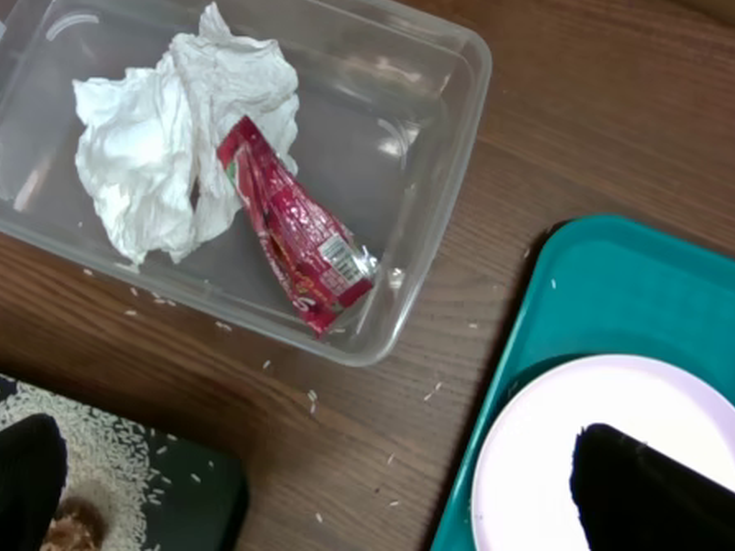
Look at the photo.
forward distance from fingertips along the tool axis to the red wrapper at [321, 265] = 23.5 centimetres.
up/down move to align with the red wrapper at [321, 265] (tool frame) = Down by 8.4 centimetres.
